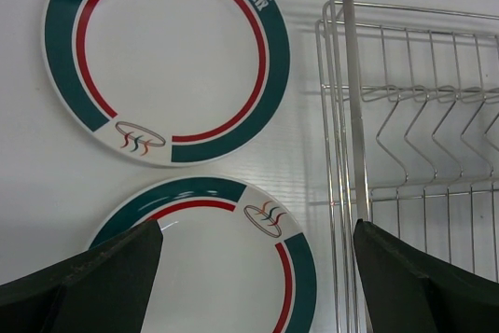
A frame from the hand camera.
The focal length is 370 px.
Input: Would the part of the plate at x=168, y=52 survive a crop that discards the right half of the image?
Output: yes
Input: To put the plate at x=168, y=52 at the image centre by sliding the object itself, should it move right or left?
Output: right
